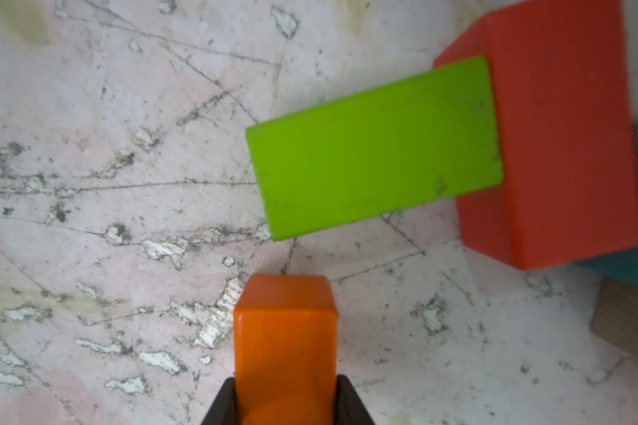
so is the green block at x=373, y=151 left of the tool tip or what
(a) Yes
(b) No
(b)
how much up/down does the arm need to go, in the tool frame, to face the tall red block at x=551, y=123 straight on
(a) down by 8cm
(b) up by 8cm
(b)
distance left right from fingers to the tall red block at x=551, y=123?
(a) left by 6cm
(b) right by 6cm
(b)
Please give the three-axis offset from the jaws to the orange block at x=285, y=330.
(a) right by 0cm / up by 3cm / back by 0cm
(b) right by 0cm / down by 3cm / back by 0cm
(a)
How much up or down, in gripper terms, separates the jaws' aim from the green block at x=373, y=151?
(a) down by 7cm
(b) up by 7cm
(b)
